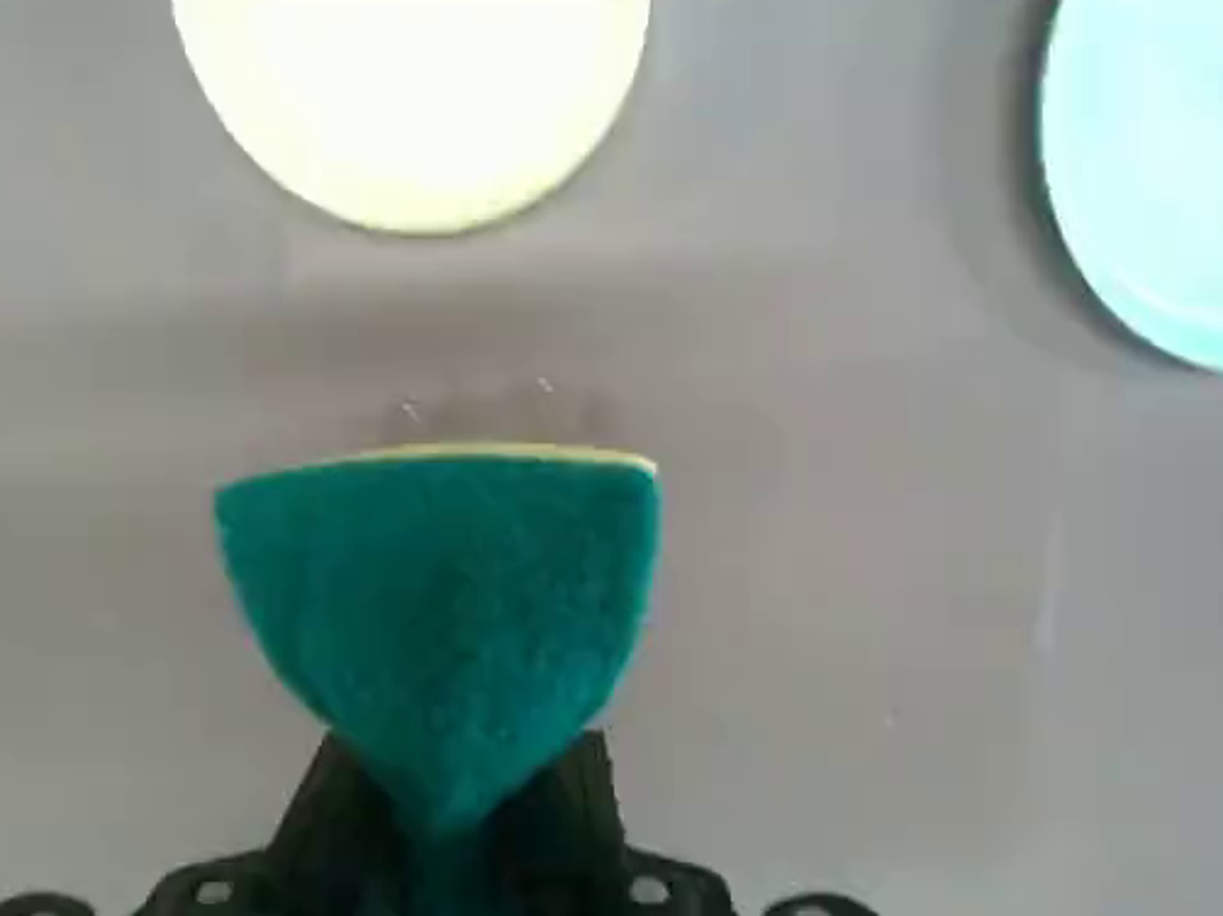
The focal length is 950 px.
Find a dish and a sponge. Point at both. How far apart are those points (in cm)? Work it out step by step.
Dish: at (408, 49), depth: about 27.2 cm
Sponge: at (439, 595), depth: about 11.9 cm
Offset in the image plane: about 14.2 cm
Depth offset = 27.2 - 11.9 = 15.3 cm
Straight-line distance = sqrt(offset in the image plane^2 + depth offset^2) = sqrt(14.2^2 + 15.3^2) = 20.9 cm
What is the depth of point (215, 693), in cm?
35.2
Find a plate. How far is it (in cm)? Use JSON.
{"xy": [1185, 130], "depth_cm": 28.8}
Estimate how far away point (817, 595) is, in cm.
34.4
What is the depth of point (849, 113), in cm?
28.8
